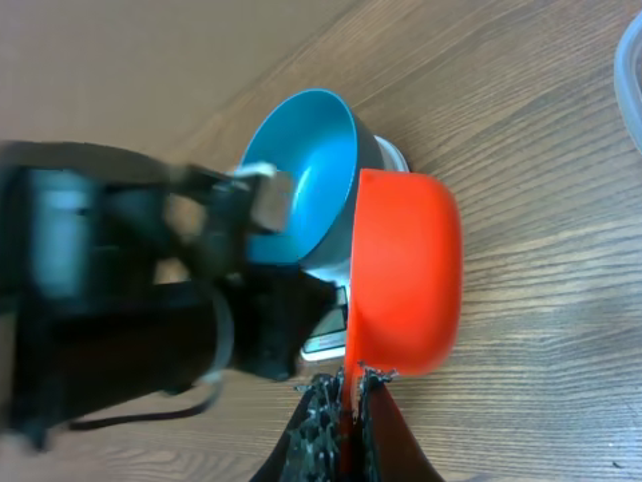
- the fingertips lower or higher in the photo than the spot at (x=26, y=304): lower
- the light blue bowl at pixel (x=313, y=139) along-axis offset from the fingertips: 37.6 centimetres
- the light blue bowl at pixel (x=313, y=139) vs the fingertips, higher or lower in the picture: higher
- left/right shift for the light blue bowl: left: 4.9 centimetres
